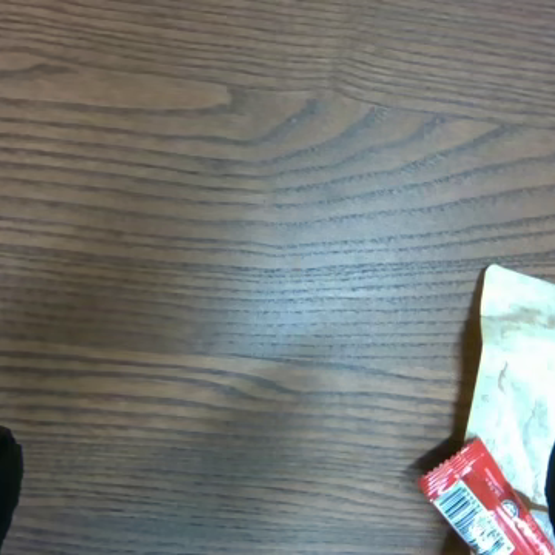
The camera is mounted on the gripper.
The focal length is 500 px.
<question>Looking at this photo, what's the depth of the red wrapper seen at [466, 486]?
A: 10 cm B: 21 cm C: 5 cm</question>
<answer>B</answer>
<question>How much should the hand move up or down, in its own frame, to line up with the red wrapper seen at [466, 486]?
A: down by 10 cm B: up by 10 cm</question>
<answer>A</answer>
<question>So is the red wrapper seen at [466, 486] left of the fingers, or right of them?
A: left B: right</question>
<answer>B</answer>
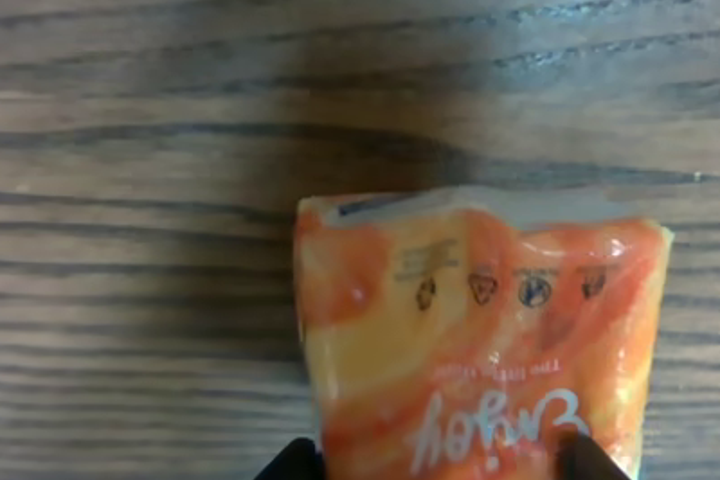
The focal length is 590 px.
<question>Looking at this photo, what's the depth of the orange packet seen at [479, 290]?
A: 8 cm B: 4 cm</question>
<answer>A</answer>
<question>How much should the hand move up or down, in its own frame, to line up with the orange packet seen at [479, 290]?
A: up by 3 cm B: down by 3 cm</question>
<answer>A</answer>
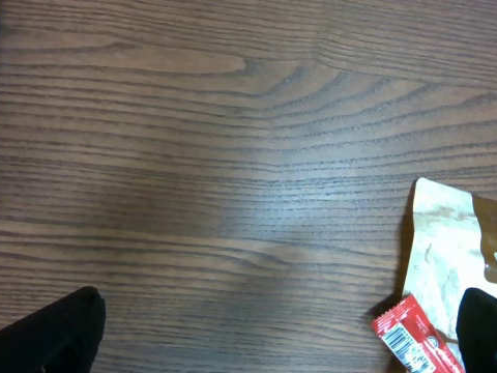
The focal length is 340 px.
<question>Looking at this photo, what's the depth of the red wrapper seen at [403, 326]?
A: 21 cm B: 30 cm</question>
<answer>A</answer>
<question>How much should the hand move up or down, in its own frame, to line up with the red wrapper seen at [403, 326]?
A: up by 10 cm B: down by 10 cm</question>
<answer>B</answer>
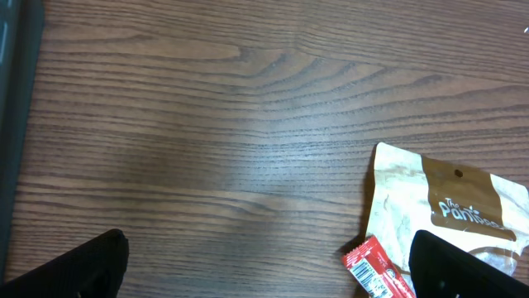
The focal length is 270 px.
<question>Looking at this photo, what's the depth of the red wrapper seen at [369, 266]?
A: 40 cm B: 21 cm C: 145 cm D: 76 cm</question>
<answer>B</answer>
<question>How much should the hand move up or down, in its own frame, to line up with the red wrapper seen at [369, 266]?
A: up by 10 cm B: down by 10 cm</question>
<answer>B</answer>
